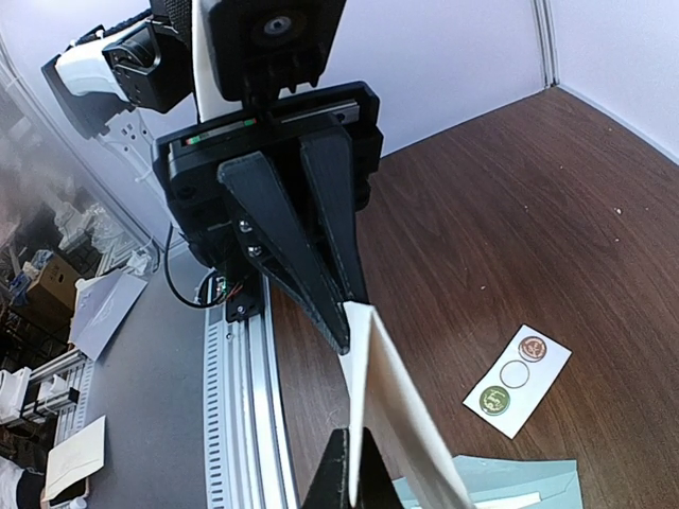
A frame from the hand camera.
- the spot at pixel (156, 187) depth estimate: 17.8 inches
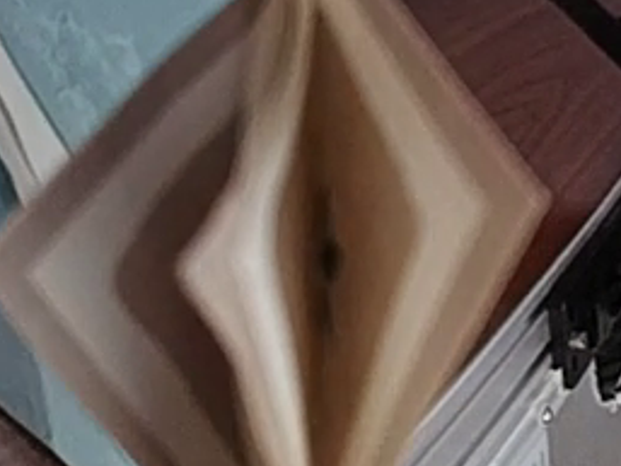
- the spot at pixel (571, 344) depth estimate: 17.6 inches
